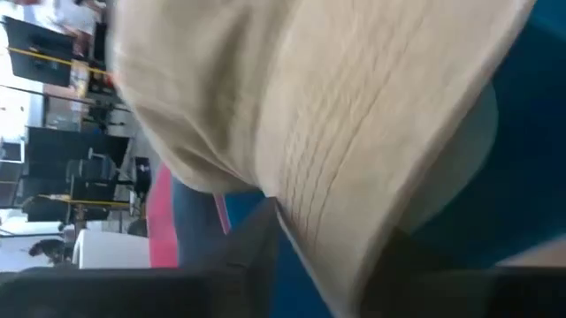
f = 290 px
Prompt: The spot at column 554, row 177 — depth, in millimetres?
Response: 105 millimetres

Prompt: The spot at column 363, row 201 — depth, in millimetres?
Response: 79 millimetres

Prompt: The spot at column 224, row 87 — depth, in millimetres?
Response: 126 millimetres

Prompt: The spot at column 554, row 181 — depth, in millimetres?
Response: 105 millimetres

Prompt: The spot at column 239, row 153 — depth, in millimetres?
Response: 129 millimetres

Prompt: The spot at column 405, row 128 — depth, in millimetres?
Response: 73 millimetres

